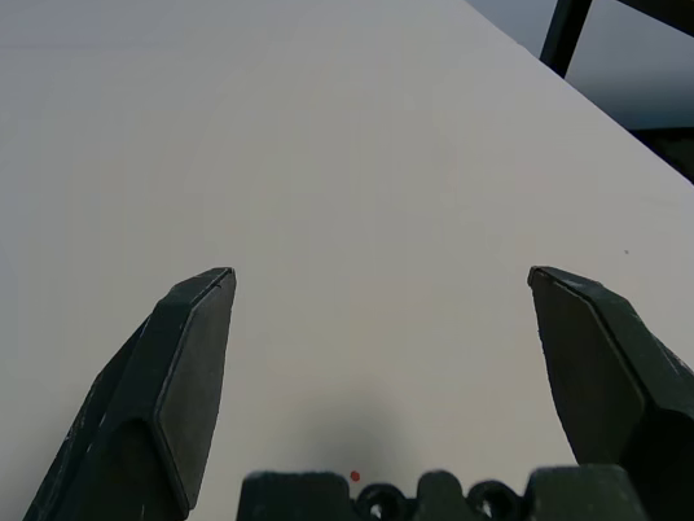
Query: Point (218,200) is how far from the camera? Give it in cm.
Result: 27.3
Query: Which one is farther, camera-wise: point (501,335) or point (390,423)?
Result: point (501,335)
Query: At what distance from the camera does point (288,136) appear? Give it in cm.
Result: 33.0
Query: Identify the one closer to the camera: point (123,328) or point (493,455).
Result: point (493,455)
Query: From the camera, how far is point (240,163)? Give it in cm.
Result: 30.2
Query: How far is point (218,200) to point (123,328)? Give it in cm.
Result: 9.4
